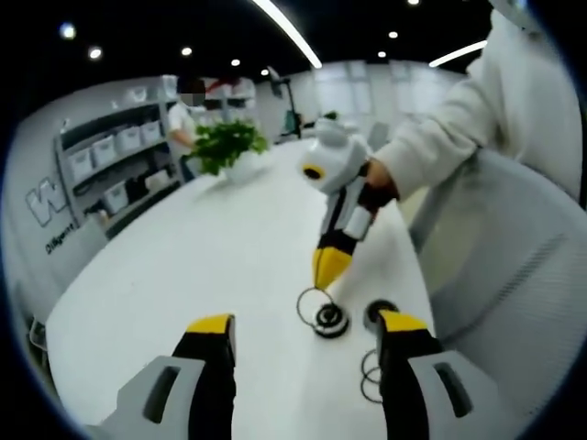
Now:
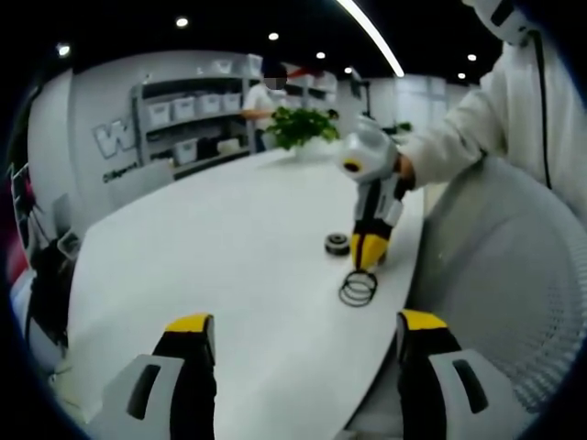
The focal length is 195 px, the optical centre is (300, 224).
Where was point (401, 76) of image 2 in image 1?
[319, 67]
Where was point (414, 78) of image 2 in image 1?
[332, 66]
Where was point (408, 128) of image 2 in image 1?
[334, 117]
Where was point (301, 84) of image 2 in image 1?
[219, 97]
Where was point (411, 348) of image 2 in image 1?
on the gripper
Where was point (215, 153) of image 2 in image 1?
[145, 192]
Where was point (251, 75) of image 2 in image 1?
[167, 98]
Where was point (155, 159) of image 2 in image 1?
[89, 215]
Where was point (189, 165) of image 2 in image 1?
[122, 212]
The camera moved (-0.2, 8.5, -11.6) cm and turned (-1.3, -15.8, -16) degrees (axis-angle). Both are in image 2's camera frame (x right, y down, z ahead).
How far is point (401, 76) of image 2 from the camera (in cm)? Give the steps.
Same point in image 1: (319, 67)
Lens distortion: too large to triangulate
Depth by eye: about 343.1 cm
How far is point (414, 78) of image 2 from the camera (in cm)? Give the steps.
Same point in image 1: (332, 66)
Lens distortion: too large to triangulate
Depth by eye: about 325.8 cm
